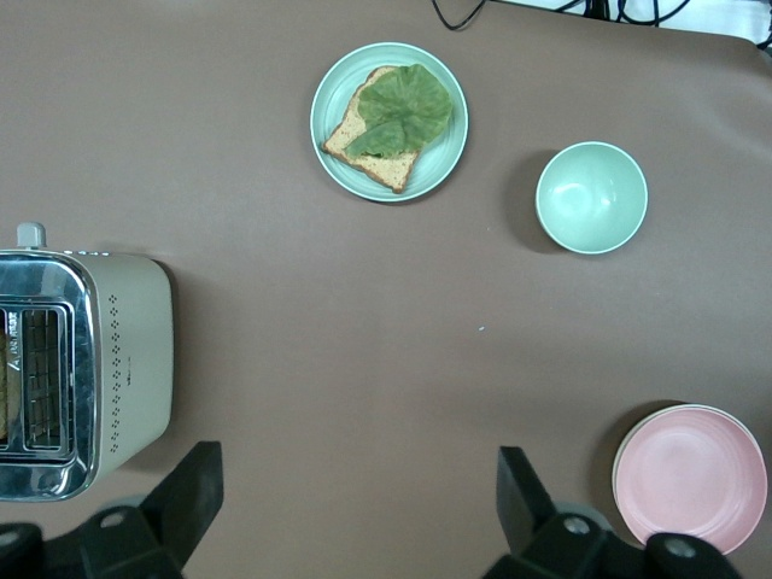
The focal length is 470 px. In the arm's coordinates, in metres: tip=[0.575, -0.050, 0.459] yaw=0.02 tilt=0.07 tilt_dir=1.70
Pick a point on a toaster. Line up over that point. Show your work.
Toaster: pixel (86, 375)
Spot straight below the gripper: (385, 336)
Error right in the image ≈ -0.291 m
Error up in the image ≈ -0.017 m
Image right, in the arm's axes = (cos(yaw), sin(yaw)) = (cos(0.02), sin(0.02)) = (1.000, 0.020)
Image up, in the arm's axes = (-sin(yaw), cos(yaw)) = (-0.020, 1.000)
Move = error right × image right + error up × image up = -0.291 × (1.000, 0.020) + (-0.017) × (-0.020, 1.000) = (-0.291, -0.023) m
Target = tip + move = (0.575, -0.050) + (-0.291, -0.023) = (0.284, -0.073) m
Distance to move = √((-0.291)² + (-0.023)²) = 0.292 m
Lined up already (within 0.02 m)? 0.292 ≥ 0.02, so no
